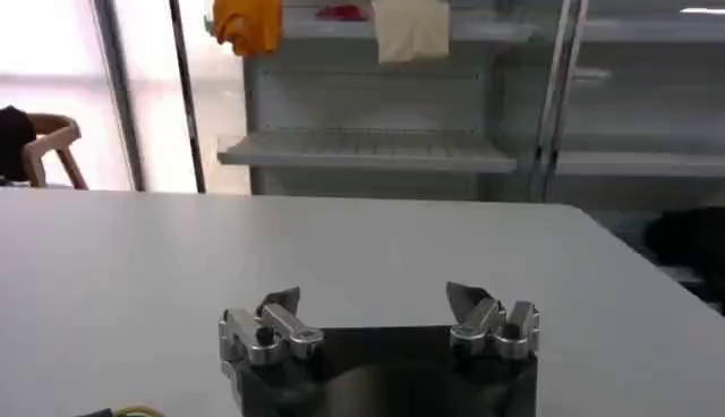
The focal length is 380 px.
Find the depth of the surface at x=253, y=119. Answer: Approximately 147 cm.
Along the optical axis, what's the offset from the surface at x=582, y=271 to the surface at x=273, y=24? Answer: Roughly 60 cm.
Tell me how far into the scene the surface at x=581, y=74 sits, measured from the camera. Answer: Estimated at 130 cm.
Distance of the surface at x=27, y=48 from the lens? Answer: Close to 169 cm.
Determine the distance from the surface at x=253, y=119 to the surface at x=581, y=74. Answer: Around 121 cm, point to point.
For this photo, is the surface at x=656, y=374 or the surface at x=266, y=94 closer to the camera? Answer: Looks like the surface at x=656, y=374.
